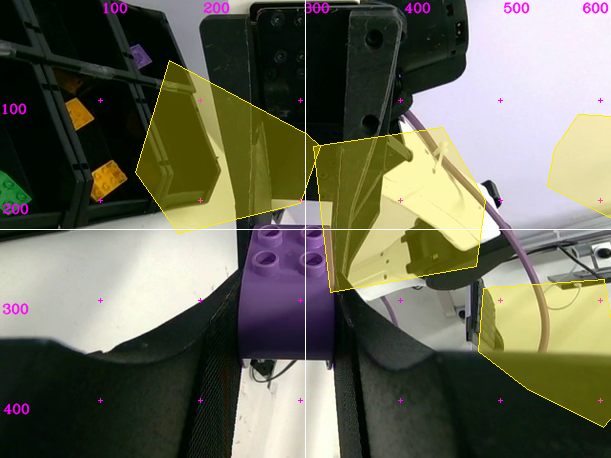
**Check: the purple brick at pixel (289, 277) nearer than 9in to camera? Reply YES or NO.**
YES.

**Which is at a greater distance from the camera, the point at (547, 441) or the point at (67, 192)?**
point at (67, 192)

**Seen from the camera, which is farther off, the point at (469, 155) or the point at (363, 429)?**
point at (469, 155)

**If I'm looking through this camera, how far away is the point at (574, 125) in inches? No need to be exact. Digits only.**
27

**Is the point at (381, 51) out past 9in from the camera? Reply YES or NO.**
NO.

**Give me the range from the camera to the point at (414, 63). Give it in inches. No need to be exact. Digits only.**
9

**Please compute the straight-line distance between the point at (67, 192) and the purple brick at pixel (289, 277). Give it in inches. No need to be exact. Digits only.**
15

